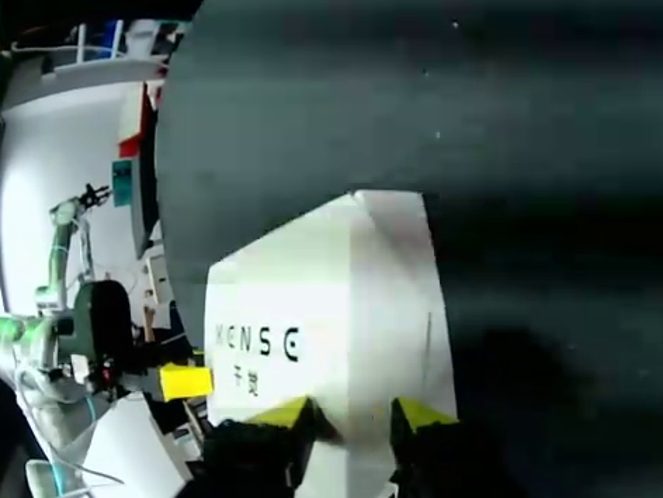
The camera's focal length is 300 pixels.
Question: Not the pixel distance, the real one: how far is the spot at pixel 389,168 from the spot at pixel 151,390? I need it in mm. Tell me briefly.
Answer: The distance is about 249mm.

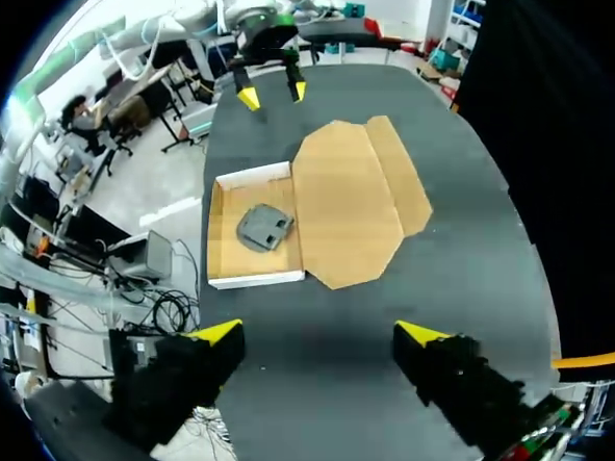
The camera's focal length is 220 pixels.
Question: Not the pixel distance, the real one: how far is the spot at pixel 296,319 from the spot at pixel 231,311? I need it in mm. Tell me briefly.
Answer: The distance is about 105mm.

